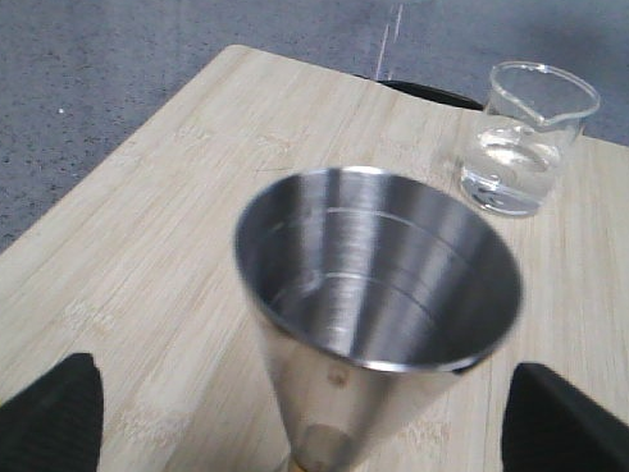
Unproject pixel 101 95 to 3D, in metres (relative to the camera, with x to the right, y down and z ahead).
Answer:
(-0.130, -0.086, 0.384)

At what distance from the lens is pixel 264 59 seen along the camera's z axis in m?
0.411

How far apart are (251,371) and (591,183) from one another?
227mm

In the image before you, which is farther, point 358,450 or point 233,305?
point 233,305

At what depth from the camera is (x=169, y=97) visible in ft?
1.289

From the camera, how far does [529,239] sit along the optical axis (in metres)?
0.305

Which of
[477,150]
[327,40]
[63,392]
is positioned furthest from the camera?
[327,40]

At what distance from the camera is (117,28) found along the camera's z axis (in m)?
0.455

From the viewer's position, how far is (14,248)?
25.1 cm

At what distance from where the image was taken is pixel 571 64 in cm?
52.7

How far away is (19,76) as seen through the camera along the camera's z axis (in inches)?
15.26

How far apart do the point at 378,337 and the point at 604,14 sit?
0.632 metres

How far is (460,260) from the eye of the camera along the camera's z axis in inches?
4.50

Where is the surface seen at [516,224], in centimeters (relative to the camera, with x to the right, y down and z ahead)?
(10.0, -0.6, 31.3)

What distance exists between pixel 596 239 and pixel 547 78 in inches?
3.23

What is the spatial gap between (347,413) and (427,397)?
1.3 centimetres

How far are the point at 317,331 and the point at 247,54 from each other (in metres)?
0.325

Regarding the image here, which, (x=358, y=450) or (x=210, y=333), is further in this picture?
(x=210, y=333)

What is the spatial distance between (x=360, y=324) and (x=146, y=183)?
0.197 metres

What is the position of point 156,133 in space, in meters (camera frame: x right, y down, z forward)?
(-0.082, -0.053, 0.328)

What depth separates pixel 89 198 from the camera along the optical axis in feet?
0.924

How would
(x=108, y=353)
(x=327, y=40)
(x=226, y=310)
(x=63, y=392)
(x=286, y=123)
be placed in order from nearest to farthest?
(x=63, y=392) → (x=108, y=353) → (x=226, y=310) → (x=286, y=123) → (x=327, y=40)

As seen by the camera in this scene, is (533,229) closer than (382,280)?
No
